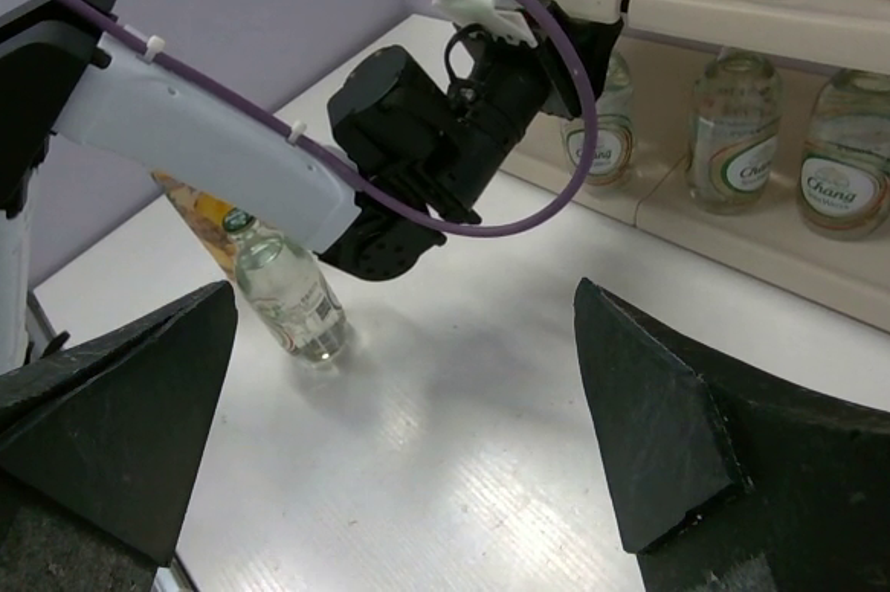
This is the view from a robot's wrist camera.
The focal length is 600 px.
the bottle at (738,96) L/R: right
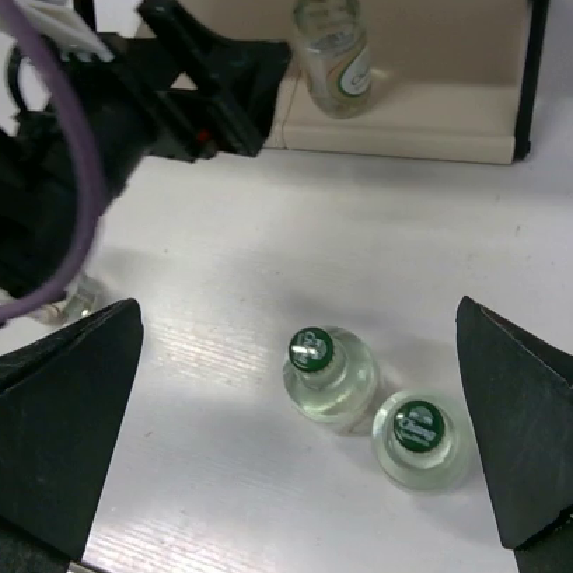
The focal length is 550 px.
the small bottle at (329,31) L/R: right
